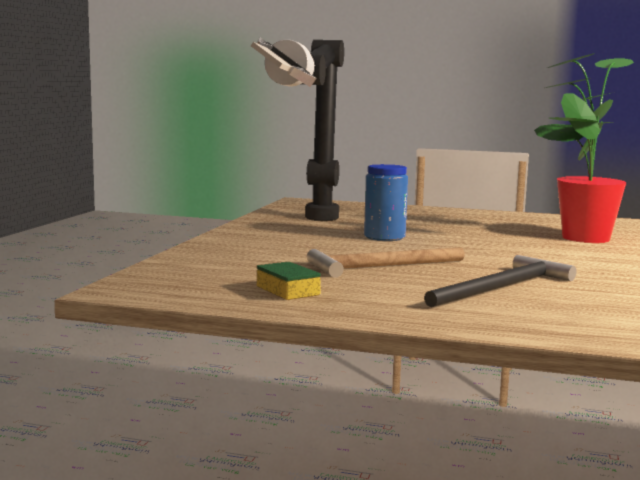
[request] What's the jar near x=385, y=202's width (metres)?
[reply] about 0.08 m
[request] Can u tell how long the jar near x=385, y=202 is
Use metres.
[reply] about 0.16 m
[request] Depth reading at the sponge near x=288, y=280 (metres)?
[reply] about 1.25 m
